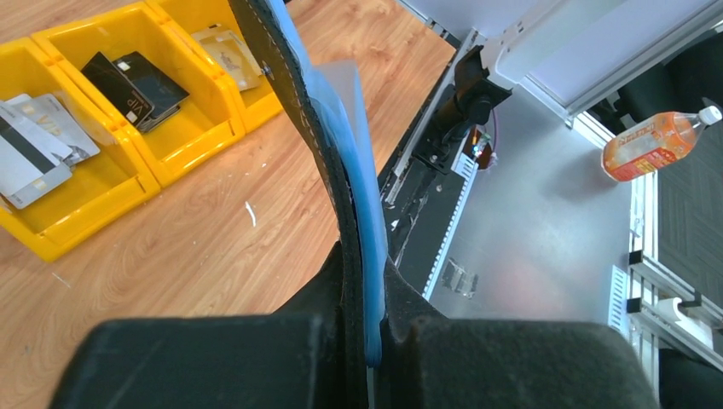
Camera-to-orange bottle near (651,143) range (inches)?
28 in.
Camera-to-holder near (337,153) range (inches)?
3 in.
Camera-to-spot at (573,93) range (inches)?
32 in.
